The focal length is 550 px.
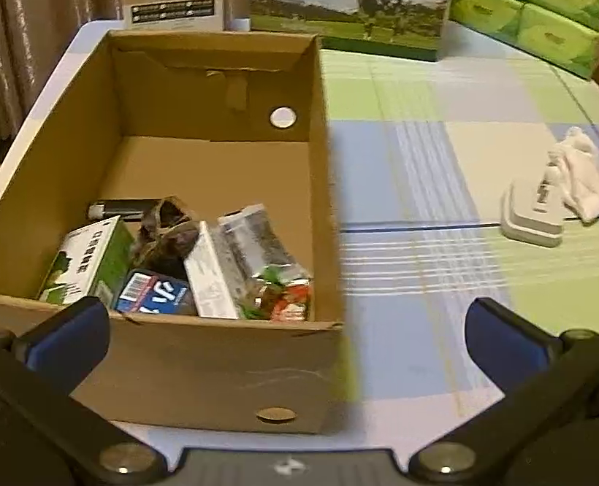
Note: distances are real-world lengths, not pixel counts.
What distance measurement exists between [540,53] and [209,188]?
0.574m

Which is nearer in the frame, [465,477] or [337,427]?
[465,477]

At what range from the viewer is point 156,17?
639mm

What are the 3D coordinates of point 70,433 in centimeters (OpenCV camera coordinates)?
(-3.1, 2.7, 6.8)

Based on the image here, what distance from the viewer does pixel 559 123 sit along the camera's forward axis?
0.647 m

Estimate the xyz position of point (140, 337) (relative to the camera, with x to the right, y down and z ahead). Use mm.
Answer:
(-81, 50, 270)

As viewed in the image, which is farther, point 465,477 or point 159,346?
point 159,346

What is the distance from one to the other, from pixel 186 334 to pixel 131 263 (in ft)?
0.555

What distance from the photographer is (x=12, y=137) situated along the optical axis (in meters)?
1.691

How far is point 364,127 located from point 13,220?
0.411 m

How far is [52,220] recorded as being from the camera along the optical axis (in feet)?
1.315

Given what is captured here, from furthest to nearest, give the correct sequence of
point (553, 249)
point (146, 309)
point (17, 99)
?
point (17, 99) > point (553, 249) > point (146, 309)

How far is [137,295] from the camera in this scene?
0.391 m

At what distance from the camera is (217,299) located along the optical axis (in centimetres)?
37.9

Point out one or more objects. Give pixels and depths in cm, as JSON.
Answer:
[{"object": "open cardboard box", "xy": [70, 144], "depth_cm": 42.8}, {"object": "crumpled white cloth", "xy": [585, 174], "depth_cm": 51.6}, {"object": "green carton", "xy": [88, 265], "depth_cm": 37.7}, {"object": "checked tablecloth", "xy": [450, 159], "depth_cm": 58.4}, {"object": "flat white case", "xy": [534, 210], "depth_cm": 49.0}]

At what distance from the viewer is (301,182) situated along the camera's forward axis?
54.3 cm

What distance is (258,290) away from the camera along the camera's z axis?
15.21 inches

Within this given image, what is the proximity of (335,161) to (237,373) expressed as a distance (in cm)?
32.8
